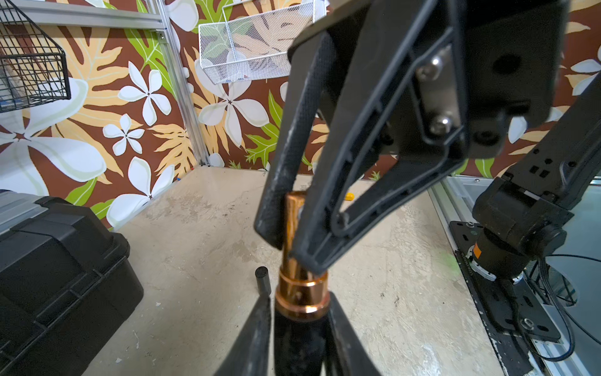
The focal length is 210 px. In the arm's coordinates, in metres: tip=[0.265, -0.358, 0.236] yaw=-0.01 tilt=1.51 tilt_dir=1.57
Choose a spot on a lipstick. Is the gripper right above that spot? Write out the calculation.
Lipstick: at (300, 296)
Where the gripper would land: (298, 303)
Offset right in the image ≈ 0.002 m
Offset up in the image ≈ -0.016 m, after correcting for the viewing angle (in raw pixels, the point is above the landing spot)
Image right, in the arm's axes = (cos(yaw), sin(yaw)) = (cos(-0.01), sin(-0.01)) = (1.000, -0.010)
Image up, in the arm's axes = (-sin(yaw), cos(yaw)) = (0.010, 1.000)
Move = offset right × image right + offset up × image up = 0.002 × (1.000, -0.010) + (-0.016) × (0.010, 1.000) = (0.002, -0.016) m
New position = tip + move = (0.265, -0.358) + (0.002, -0.016) = (0.267, -0.374) m
Distance to move = √(0.002² + (-0.016)²) = 0.016 m
Lined up (within 0.02 m)? 0.016 < 0.02, so yes
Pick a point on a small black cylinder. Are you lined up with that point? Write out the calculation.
Small black cylinder: at (263, 279)
Where the gripper would land: (298, 303)
Offset right in the image ≈ -0.064 m
Offset up in the image ≈ 0.148 m
Image right, in the arm's axes = (cos(yaw), sin(yaw)) = (cos(-0.01), sin(-0.01)) = (1.000, -0.010)
Image up, in the arm's axes = (-sin(yaw), cos(yaw)) = (0.010, 1.000)
Move = offset right × image right + offset up × image up = -0.064 × (1.000, -0.010) + 0.148 × (0.010, 1.000) = (-0.063, 0.149) m
New position = tip + move = (0.265, -0.358) + (-0.063, 0.149) = (0.202, -0.209) m
Distance to move = √((-0.063)² + 0.149²) = 0.162 m
Lined up (within 0.02 m)? 0.162 ≥ 0.02, so no
